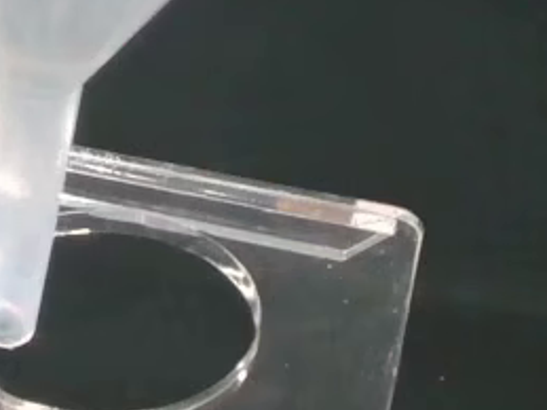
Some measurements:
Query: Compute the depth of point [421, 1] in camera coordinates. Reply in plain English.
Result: 65.9 cm.
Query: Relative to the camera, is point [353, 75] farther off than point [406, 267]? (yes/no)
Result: yes
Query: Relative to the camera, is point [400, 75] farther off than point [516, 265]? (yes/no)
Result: yes
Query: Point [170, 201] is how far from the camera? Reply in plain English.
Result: The camera is 19.9 cm from point [170, 201].
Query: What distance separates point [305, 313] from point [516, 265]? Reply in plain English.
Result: 31.8 cm
